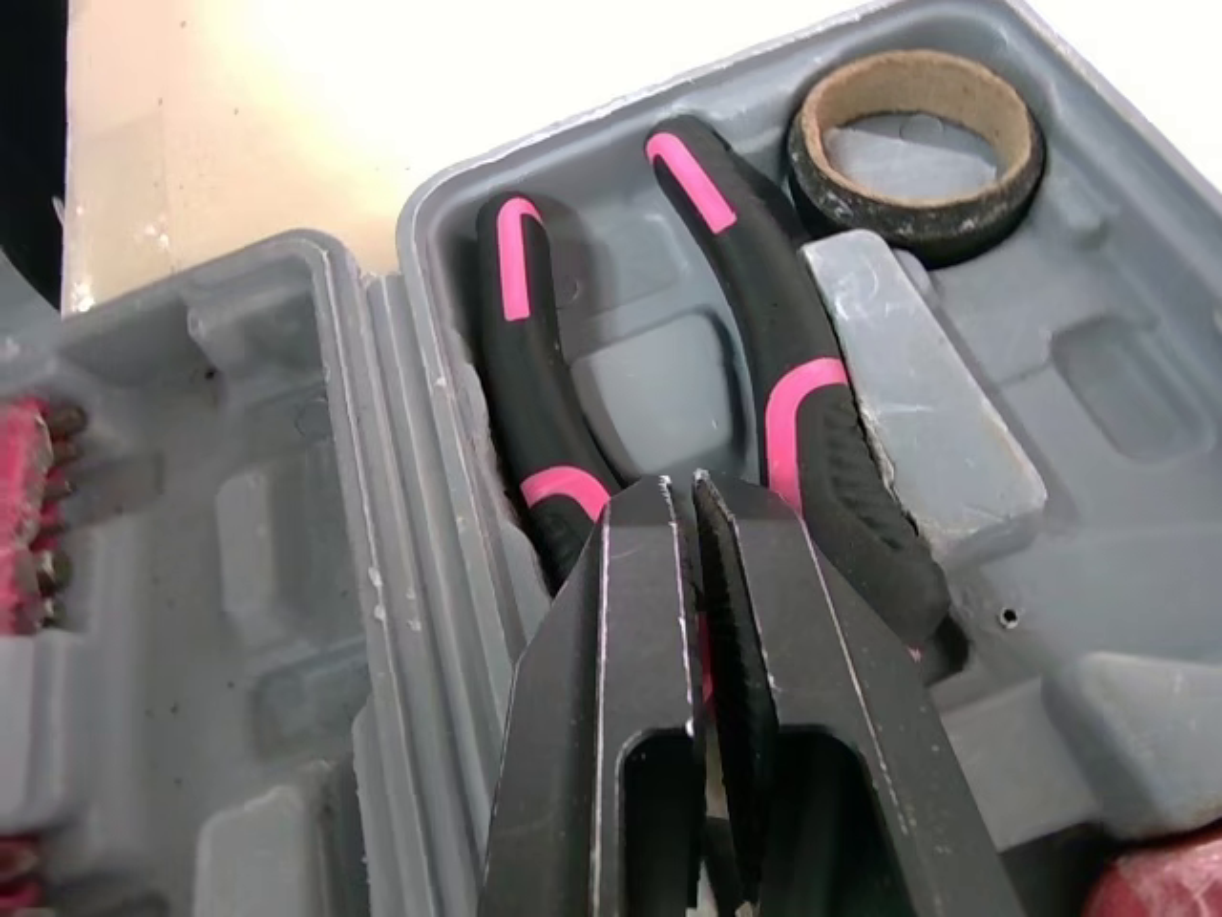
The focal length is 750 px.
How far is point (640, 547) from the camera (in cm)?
7.4
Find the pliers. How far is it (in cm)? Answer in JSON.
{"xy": [743, 289], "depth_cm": 11.6}
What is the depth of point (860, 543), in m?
0.093
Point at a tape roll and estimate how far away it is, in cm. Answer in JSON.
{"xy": [917, 220], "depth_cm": 11.6}
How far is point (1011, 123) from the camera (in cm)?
12.1
